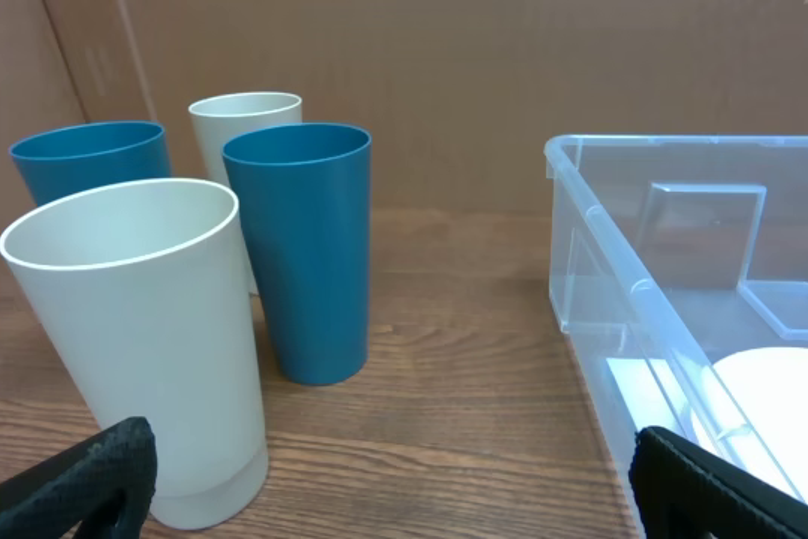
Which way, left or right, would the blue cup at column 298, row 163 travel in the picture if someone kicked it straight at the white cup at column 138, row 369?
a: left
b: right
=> a
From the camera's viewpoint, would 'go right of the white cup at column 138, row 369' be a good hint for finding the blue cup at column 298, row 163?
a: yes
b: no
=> a
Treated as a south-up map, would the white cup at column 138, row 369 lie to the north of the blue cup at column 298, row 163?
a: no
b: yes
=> b
